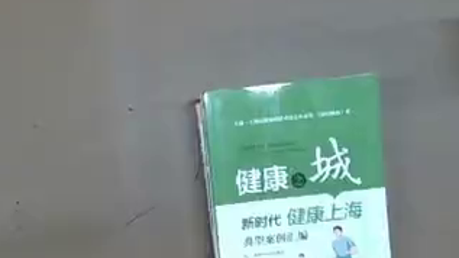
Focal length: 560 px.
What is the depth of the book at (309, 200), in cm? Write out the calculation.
Real span ≈ 17.7 cm
Edges: (209, 210), (385, 193)
Apparent span = √((385 − 209)² + (210 − 193)²) = 177 px
Depth = focal length × real span ÷ apparent span = 560 × 17.7 ÷ 177 = 56.0 cm
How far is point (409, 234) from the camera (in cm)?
60.3
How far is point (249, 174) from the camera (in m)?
0.56
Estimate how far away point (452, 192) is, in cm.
60.1
